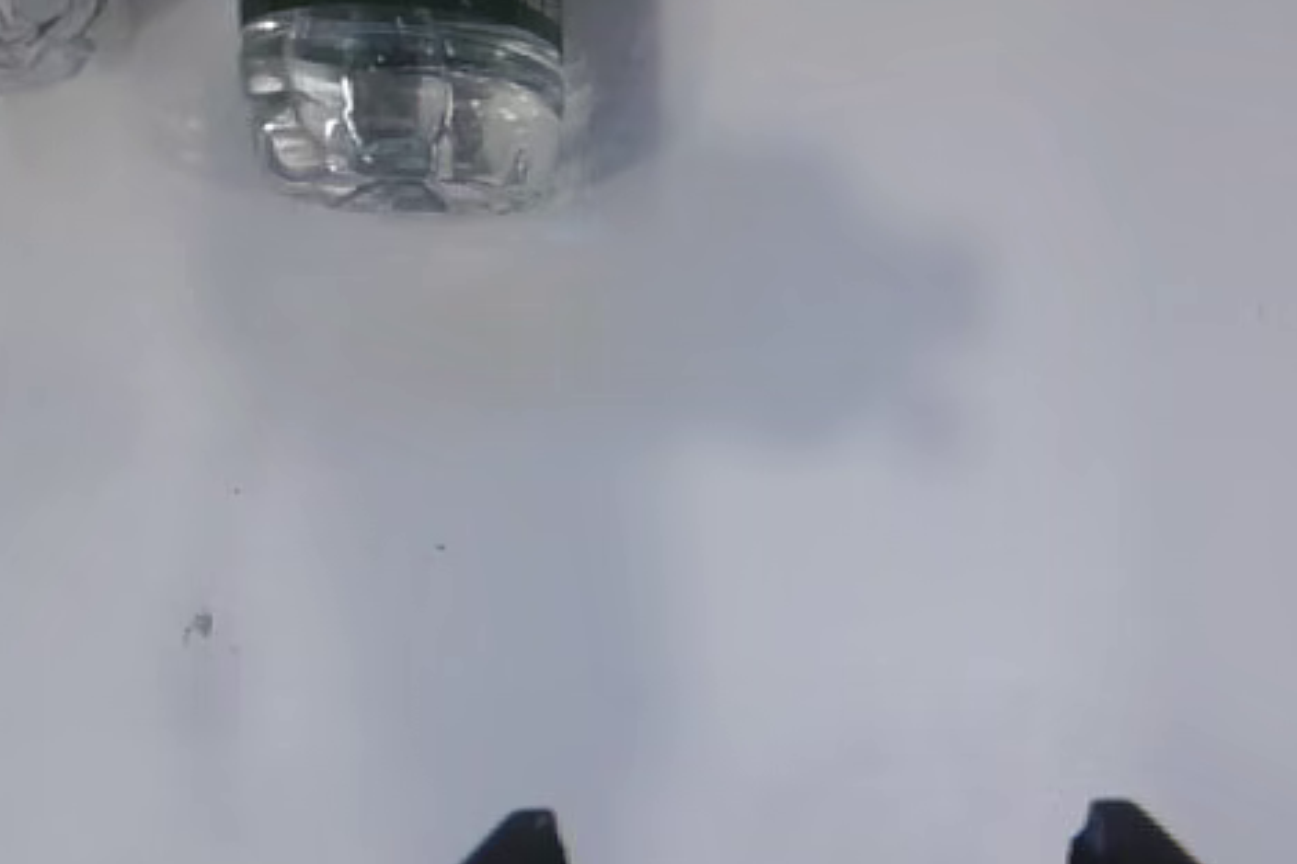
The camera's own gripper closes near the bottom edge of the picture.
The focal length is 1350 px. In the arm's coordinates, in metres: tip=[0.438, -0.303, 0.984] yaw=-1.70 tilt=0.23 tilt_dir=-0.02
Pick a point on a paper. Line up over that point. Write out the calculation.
Paper: pixel (6, 6)
Spot straight below the gripper: (818, 511)
Offset right in the image: about -0.157 m
Offset up in the image: about 0.103 m
Image right, in the arm's axes = (cos(yaw), sin(yaw)) = (cos(-1.70), sin(-1.70)) = (-0.129, -0.992)
Image up, in the arm's axes = (-sin(yaw), cos(yaw)) = (0.992, -0.129)
Move = offset right * image right + offset up * image up = -0.157 * (-0.129, -0.992) + 0.103 * (0.992, -0.129) = (0.122, 0.142) m
Goal = tip + move = (0.438, -0.303) + (0.122, 0.142) = (0.560, -0.161) m
Length of the move = sqrt(0.122^2 + 0.142^2) = 0.187 m
Lined up before the move (within 0.02 m)? 0.187 >= 0.02, so no
